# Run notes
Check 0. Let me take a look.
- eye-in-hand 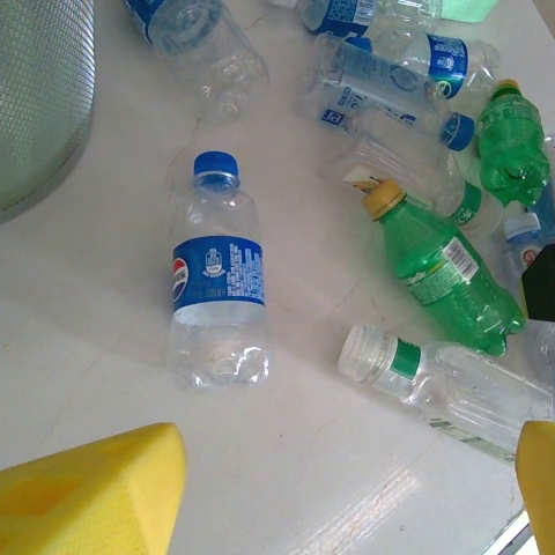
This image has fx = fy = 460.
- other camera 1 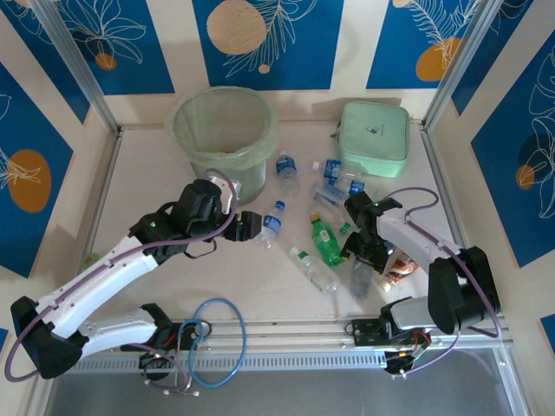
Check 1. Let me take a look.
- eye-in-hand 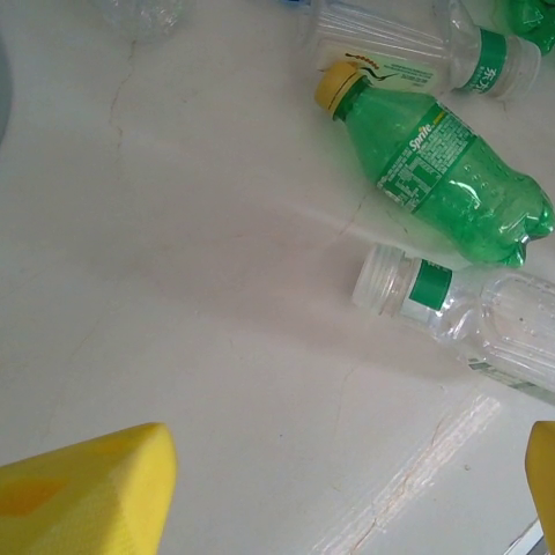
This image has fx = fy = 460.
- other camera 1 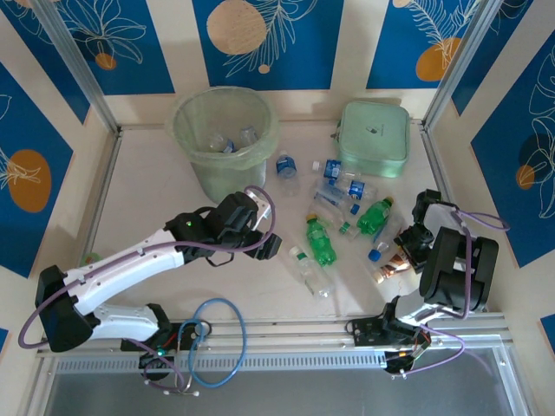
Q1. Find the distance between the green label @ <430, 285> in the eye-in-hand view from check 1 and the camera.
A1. The green label @ <430, 285> in the eye-in-hand view from check 1 sits about 25.0 centimetres away.

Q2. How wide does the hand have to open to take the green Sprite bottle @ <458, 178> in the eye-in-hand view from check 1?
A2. Around 5.8 centimetres, I'd say.

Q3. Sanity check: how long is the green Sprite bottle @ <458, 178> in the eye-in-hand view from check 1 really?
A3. Roughly 15.3 centimetres.

